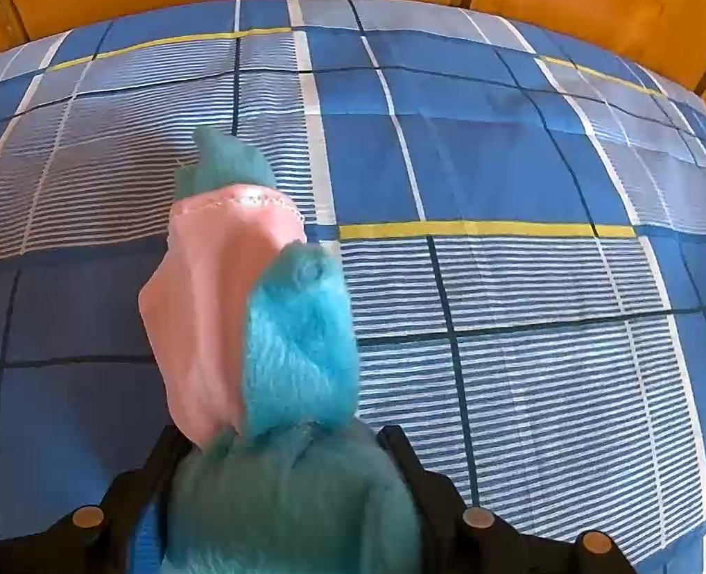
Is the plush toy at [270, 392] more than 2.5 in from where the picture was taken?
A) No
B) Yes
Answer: B
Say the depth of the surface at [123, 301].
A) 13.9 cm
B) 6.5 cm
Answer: A
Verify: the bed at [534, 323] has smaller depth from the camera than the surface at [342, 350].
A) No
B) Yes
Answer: A
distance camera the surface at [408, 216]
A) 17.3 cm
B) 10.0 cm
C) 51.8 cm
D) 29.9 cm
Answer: A
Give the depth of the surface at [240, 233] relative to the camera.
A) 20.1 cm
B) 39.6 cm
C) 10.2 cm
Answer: C
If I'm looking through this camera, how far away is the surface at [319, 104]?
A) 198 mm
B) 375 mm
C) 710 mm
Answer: A
